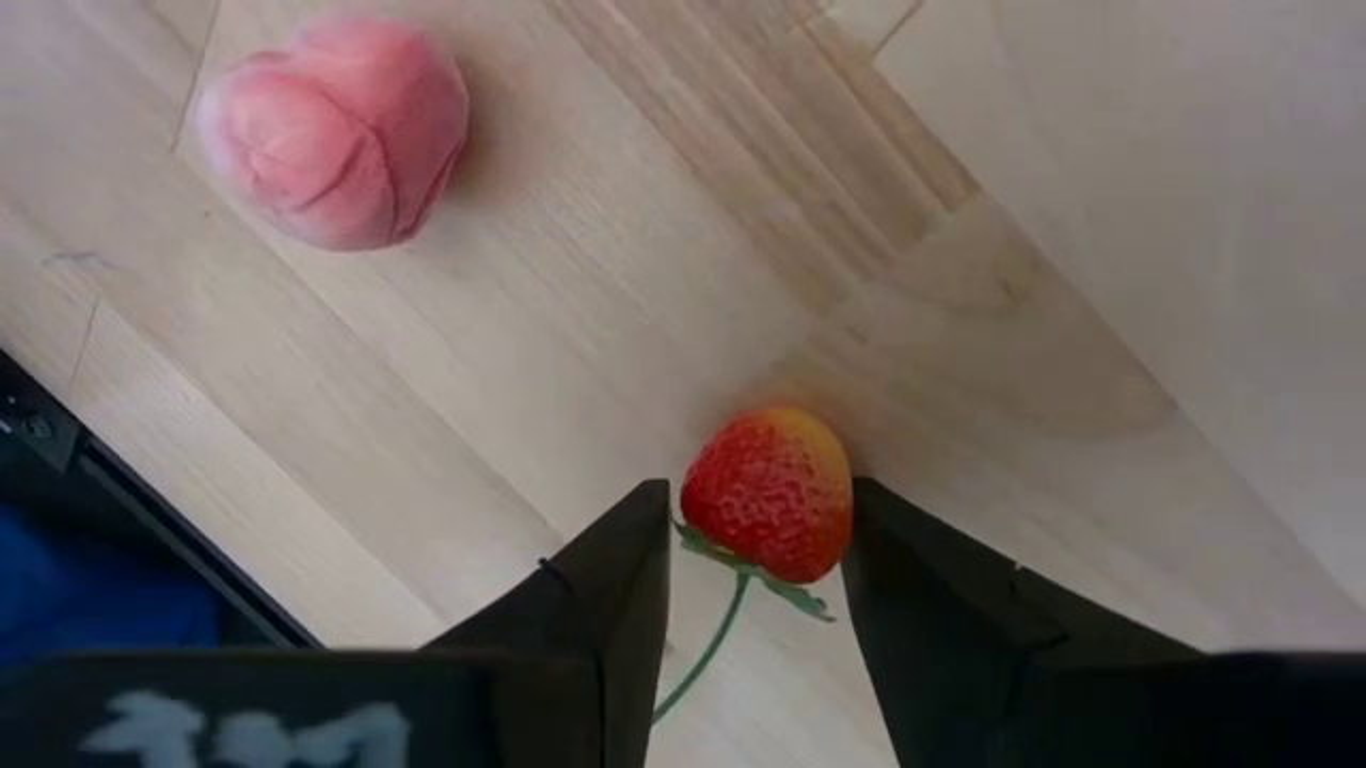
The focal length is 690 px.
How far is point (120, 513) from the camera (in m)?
0.18
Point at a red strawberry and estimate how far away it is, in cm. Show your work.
Location: (769, 496)
Edges: (703, 447), (851, 527)
Span in the image = √((851 - 703)² + (527 - 447)²) = 168 px
Real span ≈ 2.3 cm
Depth = focal length × real span / span in the image = 690 × 2.3 / 168 = 9.4 cm
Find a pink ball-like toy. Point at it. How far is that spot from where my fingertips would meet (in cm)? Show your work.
Where the fingertips would meet: pixel (752, 505), depth ≈ 10.9 cm
Pink ball-like toy: pixel (334, 129), depth ≈ 8.3 cm
Ahead = object depth - fingertip depth = 8.3 - 10.9 = -2.6 cm
Right of the fingertips ≈ -5.3 cm
Down from the fingertips ≈ -5.0 cm
Total distance = √(ahead² + right² + down²) = √((-2.6)² + (-5.3)² + (-5.0)²) = 7.7 cm
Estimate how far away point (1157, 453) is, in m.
0.09
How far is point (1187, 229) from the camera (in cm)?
7.6
